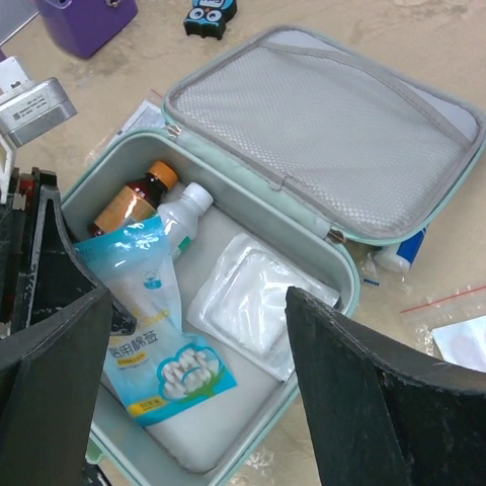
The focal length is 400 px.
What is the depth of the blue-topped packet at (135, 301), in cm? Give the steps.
Real size ≈ 16.3 cm
Opposite edges: (104, 235), (185, 409)
Size in pixels = √((185 - 104)² + (409 - 235)²) = 192 px
Distance from the camera = focal length · real size / size in pixels = 400 · 16.3 / 192 = 34.0 cm
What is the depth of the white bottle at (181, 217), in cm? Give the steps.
Real size ≈ 4.0 cm
Opposite edges: (165, 203), (197, 231)
Size in pixels = √((197 - 165)² + (231 - 203)²) = 43 px
Distance from the camera = focal length · real size / size in pixels = 400 · 4.0 / 43 = 37.2 cm
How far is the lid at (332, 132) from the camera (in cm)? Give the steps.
Real size ≈ 25.1 cm
Opposite edges: (205, 66), (449, 193)
Size in pixels = √((449 - 205)² + (193 - 66)²) = 275 px
Distance from the camera = focal length · real size / size in pixels = 400 · 25.1 / 275 = 36.5 cm
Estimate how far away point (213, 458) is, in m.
0.333
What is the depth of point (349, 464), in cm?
8.6
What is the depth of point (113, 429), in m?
0.303
